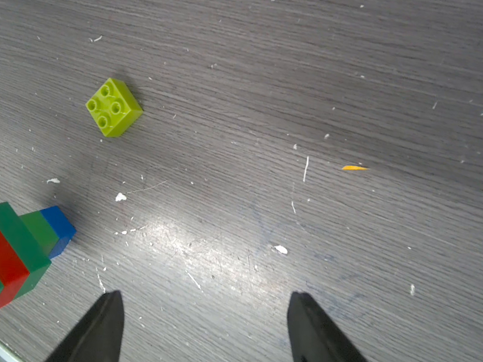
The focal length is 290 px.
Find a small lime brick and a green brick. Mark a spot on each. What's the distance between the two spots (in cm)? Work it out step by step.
Small lime brick: pixel (113, 108), depth ≈ 22.8 cm
Green brick: pixel (9, 223), depth ≈ 21.9 cm
Difference in the image plane ≈ 11.3 cm
Depth difference = 22.8 − 21.9 = 0.9 cm
Distance = √(difference in the image plane² + depth difference²) = √(11.3² + 0.9²) = 11.3 cm
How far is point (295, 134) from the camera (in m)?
0.20
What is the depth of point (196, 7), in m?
0.23
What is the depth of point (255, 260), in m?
0.21
